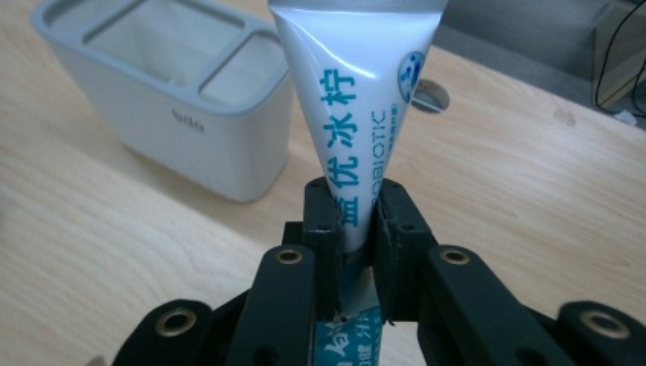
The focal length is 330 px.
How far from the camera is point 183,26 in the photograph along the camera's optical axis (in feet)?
0.746

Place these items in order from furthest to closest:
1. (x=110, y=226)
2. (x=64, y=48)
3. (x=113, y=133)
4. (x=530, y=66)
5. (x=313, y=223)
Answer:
1. (x=530, y=66)
2. (x=113, y=133)
3. (x=110, y=226)
4. (x=64, y=48)
5. (x=313, y=223)

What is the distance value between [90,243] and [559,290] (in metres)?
0.361

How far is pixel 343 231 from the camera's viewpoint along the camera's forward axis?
91 mm

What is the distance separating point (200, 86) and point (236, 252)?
0.413 ft

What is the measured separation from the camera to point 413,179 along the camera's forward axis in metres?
0.298

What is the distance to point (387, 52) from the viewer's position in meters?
0.071

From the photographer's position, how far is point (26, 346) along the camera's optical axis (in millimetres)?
203

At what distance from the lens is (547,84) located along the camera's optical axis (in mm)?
1311

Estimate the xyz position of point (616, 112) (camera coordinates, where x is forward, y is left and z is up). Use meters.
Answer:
(1.267, -1.133, 0.272)

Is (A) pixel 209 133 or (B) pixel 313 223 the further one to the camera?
(A) pixel 209 133

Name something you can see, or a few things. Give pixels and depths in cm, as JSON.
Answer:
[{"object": "white toothpaste tube", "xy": [358, 98], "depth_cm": 7.4}]

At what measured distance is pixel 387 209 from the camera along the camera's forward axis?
0.282 feet

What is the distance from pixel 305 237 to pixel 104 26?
0.661 feet

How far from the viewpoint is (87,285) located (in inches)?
8.82

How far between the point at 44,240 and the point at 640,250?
1.580ft

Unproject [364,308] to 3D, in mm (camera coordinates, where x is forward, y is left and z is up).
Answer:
(97, -12, -37)

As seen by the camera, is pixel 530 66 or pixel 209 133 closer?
pixel 209 133
